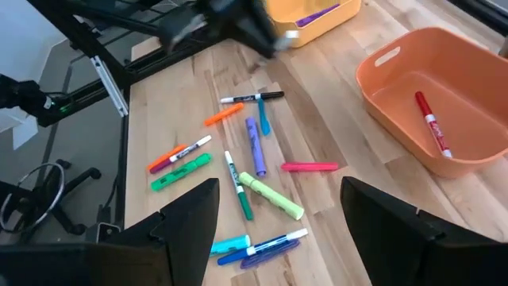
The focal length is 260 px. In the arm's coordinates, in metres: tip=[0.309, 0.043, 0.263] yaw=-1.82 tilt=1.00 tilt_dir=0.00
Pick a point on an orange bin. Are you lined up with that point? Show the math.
Orange bin: pixel (431, 63)
Going straight down, the gripper lands at: (345, 273)
Offset right in the image ≈ 0.184 m
Offset up in the image ≈ 0.285 m
Image right, in the arm's axes = (cos(yaw), sin(yaw)) = (cos(-1.82), sin(-1.82)) = (-0.247, -0.969)
Image up, in the arm's axes = (-sin(yaw), cos(yaw)) = (0.969, -0.247)
Move = offset right * image right + offset up * image up = 0.184 * (-0.247, -0.969) + 0.285 * (0.969, -0.247) = (0.231, -0.249) m
Goal = tip + move = (0.309, 0.043) + (0.231, -0.249) = (0.540, -0.206) m
Length of the move = sqrt(0.231^2 + (-0.249)^2) = 0.340 m
Lined up (within 0.02 m)? 0.340 >= 0.02, so no
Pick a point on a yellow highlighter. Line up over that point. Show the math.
Yellow highlighter: pixel (294, 210)
Going straight down, the gripper lands at: (345, 273)
Offset right in the image ≈ -0.055 m
Offset up in the image ≈ 0.082 m
Image right, in the arm's axes = (cos(yaw), sin(yaw)) = (cos(-1.82), sin(-1.82)) = (-0.247, -0.969)
Image up, in the arm's axes = (-sin(yaw), cos(yaw)) = (0.969, -0.247)
Move = offset right * image right + offset up * image up = -0.055 * (-0.247, -0.969) + 0.082 * (0.969, -0.247) = (0.093, 0.033) m
Goal = tip + move = (0.309, 0.043) + (0.093, 0.033) = (0.402, 0.076) m
Length of the move = sqrt(0.093^2 + 0.033^2) = 0.099 m
Lined up before the move (within 0.02 m)? 0.099 >= 0.02, so no
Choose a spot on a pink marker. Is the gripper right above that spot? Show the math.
Pink marker: pixel (291, 167)
Going straight down, the gripper lands at: (345, 273)
Offset right in the image ≈ -0.054 m
Offset up in the image ≈ 0.152 m
Image right, in the arm's axes = (cos(yaw), sin(yaw)) = (cos(-1.82), sin(-1.82)) = (-0.247, -0.969)
Image up, in the arm's axes = (-sin(yaw), cos(yaw)) = (0.969, -0.247)
Move = offset right * image right + offset up * image up = -0.054 * (-0.247, -0.969) + 0.152 * (0.969, -0.247) = (0.161, 0.015) m
Goal = tip + move = (0.309, 0.043) + (0.161, 0.015) = (0.470, 0.058) m
Length of the move = sqrt(0.161^2 + 0.015^2) = 0.162 m
Lined up (within 0.02 m)? 0.162 >= 0.02, so no
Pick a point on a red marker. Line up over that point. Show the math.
Red marker: pixel (421, 98)
Going straight down, the gripper lands at: (345, 273)
Offset right in the image ≈ 0.157 m
Offset up in the image ≈ 0.236 m
Image right, in the arm's axes = (cos(yaw), sin(yaw)) = (cos(-1.82), sin(-1.82)) = (-0.247, -0.969)
Image up, in the arm's axes = (-sin(yaw), cos(yaw)) = (0.969, -0.247)
Move = offset right * image right + offset up * image up = 0.157 * (-0.247, -0.969) + 0.236 * (0.969, -0.247) = (0.190, -0.210) m
Goal = tip + move = (0.309, 0.043) + (0.190, -0.210) = (0.499, -0.167) m
Length of the move = sqrt(0.190^2 + (-0.210)^2) = 0.283 m
Lined up before the move (within 0.02 m)? 0.283 >= 0.02, so no
